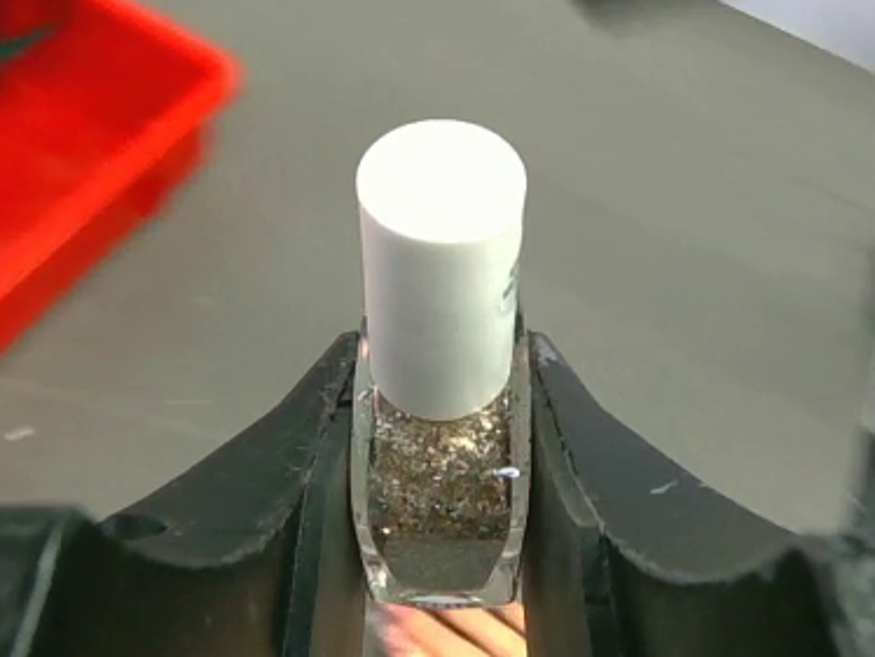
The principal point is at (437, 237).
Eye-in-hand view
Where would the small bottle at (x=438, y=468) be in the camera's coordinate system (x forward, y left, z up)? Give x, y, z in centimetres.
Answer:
[9.7, 0.0, -2.4]
